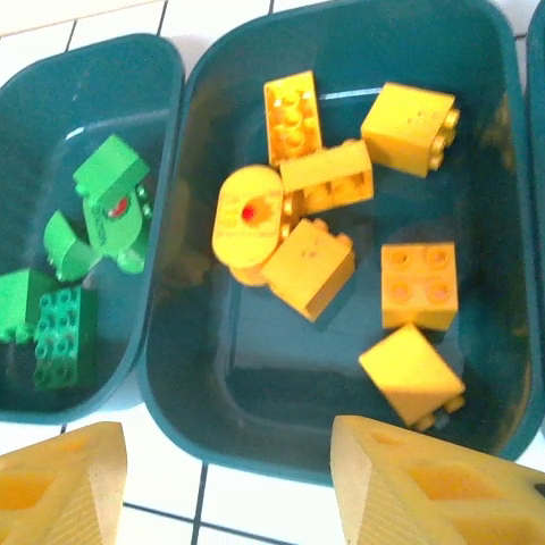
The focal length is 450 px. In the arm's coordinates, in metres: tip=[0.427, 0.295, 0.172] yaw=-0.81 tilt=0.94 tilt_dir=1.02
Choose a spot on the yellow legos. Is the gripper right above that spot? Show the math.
Yellow legos: pixel (410, 119)
Going straight down, the gripper lands at: (307, 459)
Error right in the image ≈ 0.068 m
Error up in the image ≈ 0.167 m
Image right, in the arm's axes = (cos(yaw), sin(yaw)) = (cos(-0.81), sin(-0.81)) = (0.689, -0.724)
Image up, in the arm's axes = (-sin(yaw), cos(yaw)) = (0.724, 0.689)
Move = error right × image right + error up × image up = 0.068 × (0.689, -0.724) + 0.167 × (0.724, 0.689) = (0.168, 0.066) m
New position = tip + move = (0.427, 0.295) + (0.168, 0.066) = (0.595, 0.361) m
Distance to move = √(0.168² + 0.066²) = 0.180 m
Lined up (within 0.02 m)? 0.180 ≥ 0.02, so no
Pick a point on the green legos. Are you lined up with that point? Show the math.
Green legos: pixel (109, 170)
Going straight down, the gripper lands at: (307, 459)
Error right in the image ≈ -0.106 m
Error up in the image ≈ 0.169 m
Image right, in the arm's axes = (cos(yaw), sin(yaw)) = (cos(-0.81), sin(-0.81)) = (0.689, -0.724)
Image up, in the arm's axes = (-sin(yaw), cos(yaw)) = (0.724, 0.689)
Move = error right × image right + error up × image up = -0.106 × (0.689, -0.724) + 0.169 × (0.724, 0.689) = (0.049, 0.193) m
New position = tip + move = (0.427, 0.295) + (0.049, 0.193) = (0.476, 0.488) m
Distance to move = √(0.049² + 0.193²) = 0.199 m
Lined up (within 0.02 m)? 0.199 ≥ 0.02, so no
